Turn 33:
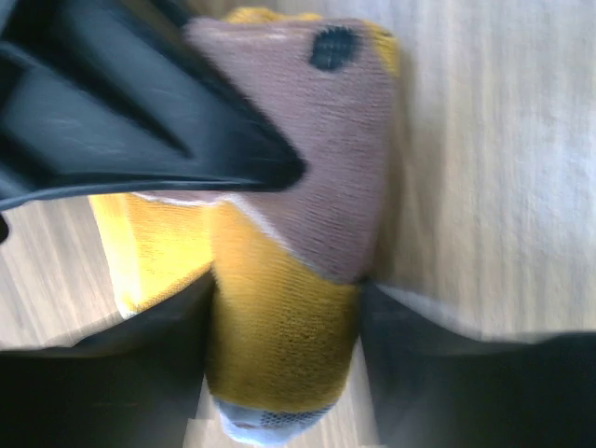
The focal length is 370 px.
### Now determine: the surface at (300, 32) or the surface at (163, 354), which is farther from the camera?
The surface at (300, 32)

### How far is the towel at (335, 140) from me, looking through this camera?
11.1 centimetres

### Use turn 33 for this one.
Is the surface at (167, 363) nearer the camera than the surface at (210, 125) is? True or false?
True

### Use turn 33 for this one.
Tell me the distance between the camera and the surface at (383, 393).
7.1 centimetres

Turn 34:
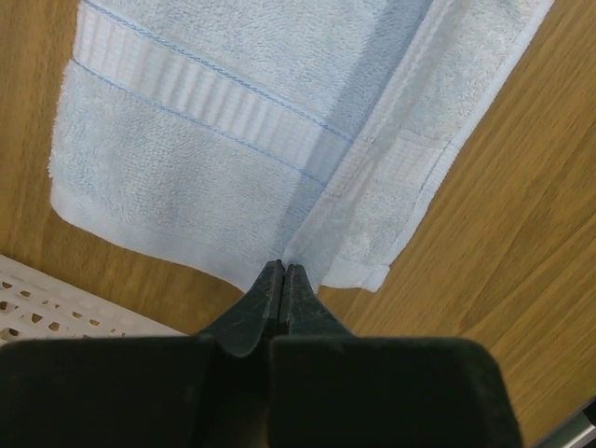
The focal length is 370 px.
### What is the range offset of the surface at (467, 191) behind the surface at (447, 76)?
2.5 centimetres

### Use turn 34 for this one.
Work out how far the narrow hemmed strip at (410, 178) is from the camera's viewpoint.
16.5 centimetres

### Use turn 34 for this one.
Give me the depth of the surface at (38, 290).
18.1 centimetres

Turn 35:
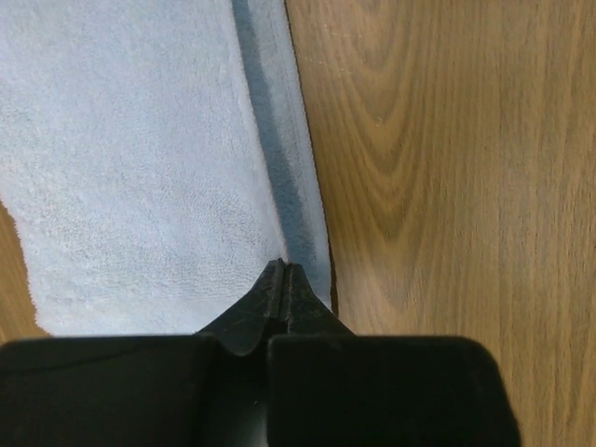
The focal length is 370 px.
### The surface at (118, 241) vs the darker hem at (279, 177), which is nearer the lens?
The darker hem at (279, 177)

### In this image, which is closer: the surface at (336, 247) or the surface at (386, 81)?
The surface at (386, 81)

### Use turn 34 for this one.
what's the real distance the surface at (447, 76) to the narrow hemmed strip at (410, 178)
4.4 centimetres

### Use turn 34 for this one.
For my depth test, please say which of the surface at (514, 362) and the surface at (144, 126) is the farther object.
The surface at (514, 362)

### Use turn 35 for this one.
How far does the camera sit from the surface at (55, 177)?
18.5 centimetres

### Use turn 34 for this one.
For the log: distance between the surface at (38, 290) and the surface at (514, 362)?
26.6 centimetres

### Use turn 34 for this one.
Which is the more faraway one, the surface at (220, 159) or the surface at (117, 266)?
The surface at (117, 266)

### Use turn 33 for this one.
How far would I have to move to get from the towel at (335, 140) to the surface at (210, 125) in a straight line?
3.7 centimetres

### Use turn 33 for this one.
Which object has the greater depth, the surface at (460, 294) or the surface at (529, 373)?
The surface at (460, 294)

